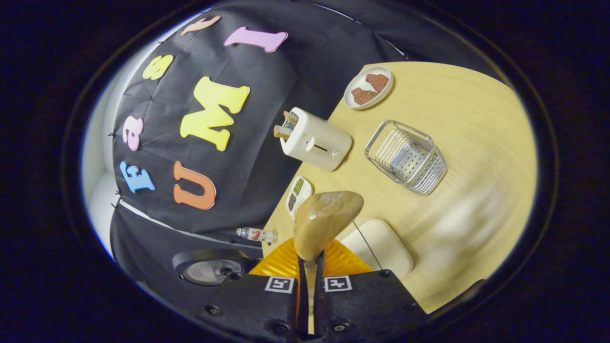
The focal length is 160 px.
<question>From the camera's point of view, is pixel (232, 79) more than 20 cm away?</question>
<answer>yes</answer>
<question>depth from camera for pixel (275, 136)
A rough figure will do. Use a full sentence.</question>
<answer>The depth at pixel (275, 136) is 41 cm.</answer>
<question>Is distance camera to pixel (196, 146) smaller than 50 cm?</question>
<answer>no</answer>
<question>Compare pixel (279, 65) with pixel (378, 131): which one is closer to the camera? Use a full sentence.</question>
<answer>Of pixel (279, 65) and pixel (378, 131), the one in front from the camera's view is pixel (378, 131).</answer>
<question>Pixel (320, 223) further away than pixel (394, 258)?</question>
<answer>no</answer>
